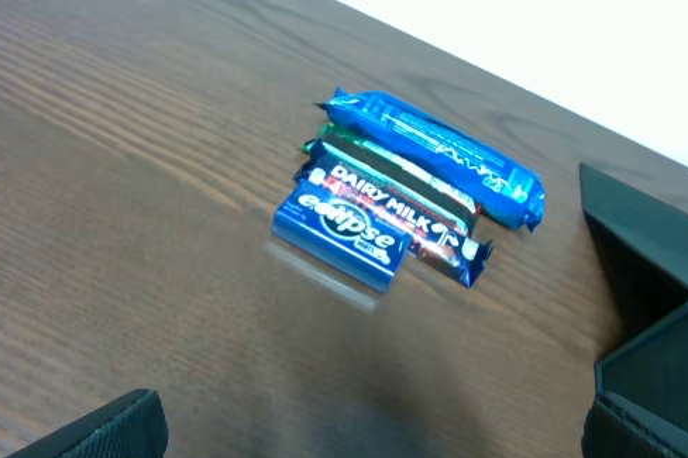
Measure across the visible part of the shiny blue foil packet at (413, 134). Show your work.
Actual span ≈ 18.3 cm
Edge pixels: (337, 88), (543, 213)
Span in pixels = sqrt((543 - 337)^2 + (213 - 88)^2) = 241 px
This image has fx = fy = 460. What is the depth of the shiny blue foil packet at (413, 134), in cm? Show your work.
Depth = focal length * actual span / span in pixels = 460 * 18.3 / 241 = 34.9 cm
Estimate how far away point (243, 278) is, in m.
0.253
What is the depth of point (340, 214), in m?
0.277
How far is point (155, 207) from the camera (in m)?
0.264
